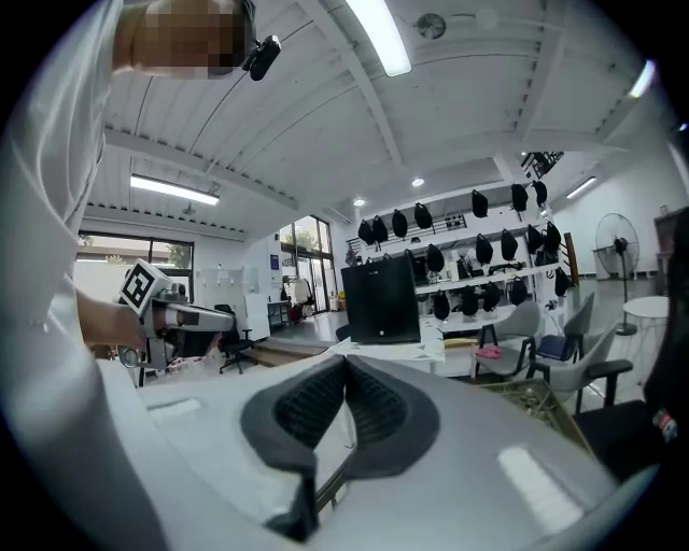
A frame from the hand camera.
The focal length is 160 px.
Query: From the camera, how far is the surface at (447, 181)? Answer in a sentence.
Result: It's 4.37 m away.
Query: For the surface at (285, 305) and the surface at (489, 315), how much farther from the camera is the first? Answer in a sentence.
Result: Depth difference is 3.17 m.
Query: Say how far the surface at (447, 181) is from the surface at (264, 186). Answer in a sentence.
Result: It's about 5.35 m.
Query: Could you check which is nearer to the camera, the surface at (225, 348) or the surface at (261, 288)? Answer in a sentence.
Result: The nearer one is the surface at (225, 348).
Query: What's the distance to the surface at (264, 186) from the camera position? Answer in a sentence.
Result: That's 2.22 m.
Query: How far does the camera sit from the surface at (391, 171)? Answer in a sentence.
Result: The surface at (391, 171) sits about 2.13 m away.
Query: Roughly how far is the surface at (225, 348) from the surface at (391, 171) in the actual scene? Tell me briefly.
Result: About 3.77 m, straight-line.
